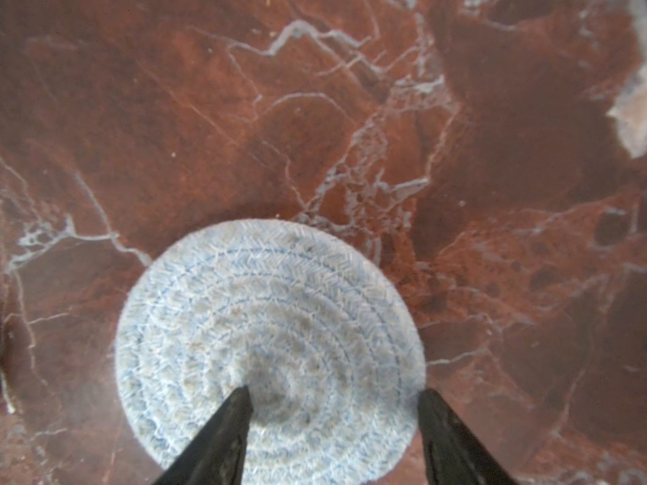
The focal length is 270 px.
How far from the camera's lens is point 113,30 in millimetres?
88

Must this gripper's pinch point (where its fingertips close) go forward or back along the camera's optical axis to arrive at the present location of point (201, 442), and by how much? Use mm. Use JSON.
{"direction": "back", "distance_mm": 25}

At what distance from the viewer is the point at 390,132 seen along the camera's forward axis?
0.088 metres

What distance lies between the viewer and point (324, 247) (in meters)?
0.086

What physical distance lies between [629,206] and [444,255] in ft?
0.198

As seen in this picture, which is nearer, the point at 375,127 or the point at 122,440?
the point at 375,127

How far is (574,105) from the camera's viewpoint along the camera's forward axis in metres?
0.083

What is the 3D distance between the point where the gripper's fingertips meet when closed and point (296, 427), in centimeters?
1.5

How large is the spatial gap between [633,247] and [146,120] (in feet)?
0.543

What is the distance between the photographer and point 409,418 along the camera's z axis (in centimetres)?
9.4

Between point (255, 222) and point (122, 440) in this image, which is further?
point (122, 440)

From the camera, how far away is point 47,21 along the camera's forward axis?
8.9 cm

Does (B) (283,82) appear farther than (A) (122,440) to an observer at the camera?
No

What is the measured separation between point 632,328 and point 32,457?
234mm

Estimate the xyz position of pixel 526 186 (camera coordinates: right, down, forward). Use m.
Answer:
(0.066, -0.017, 0.087)

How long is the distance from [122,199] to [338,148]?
0.249ft

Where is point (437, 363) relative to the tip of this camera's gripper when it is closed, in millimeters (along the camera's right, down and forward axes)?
(40, -10, 4)

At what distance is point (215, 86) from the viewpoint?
0.089 m

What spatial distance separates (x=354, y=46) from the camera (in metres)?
0.085

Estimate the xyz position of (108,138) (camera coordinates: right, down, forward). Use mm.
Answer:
(-72, -33, 93)

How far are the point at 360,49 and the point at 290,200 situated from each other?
0.049 m

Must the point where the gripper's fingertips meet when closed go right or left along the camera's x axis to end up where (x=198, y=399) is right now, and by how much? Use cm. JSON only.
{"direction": "left", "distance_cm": 4.5}

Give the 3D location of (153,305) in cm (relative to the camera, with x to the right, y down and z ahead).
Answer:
(-5.7, 2.0, 9.3)

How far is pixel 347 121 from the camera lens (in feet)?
0.288

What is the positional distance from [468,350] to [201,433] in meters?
0.088
